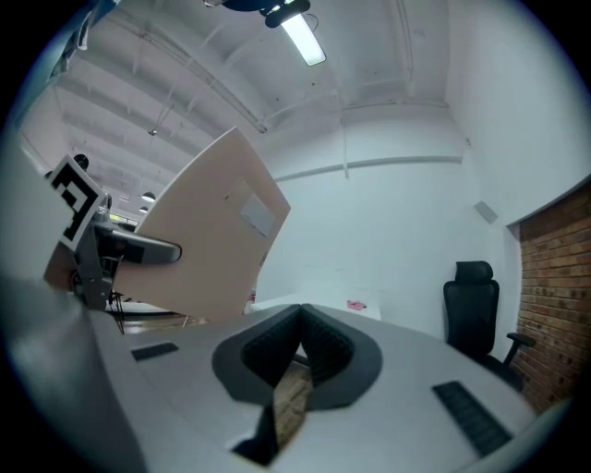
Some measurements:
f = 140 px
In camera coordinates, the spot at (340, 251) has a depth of 126 centimetres.
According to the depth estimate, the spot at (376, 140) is 125 centimetres from the camera.
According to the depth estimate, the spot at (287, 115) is 208 centimetres from the camera.
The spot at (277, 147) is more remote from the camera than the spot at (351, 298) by 92 centimetres.
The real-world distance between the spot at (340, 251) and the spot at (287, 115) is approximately 252 centimetres.
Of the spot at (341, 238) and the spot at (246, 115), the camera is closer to the spot at (341, 238).
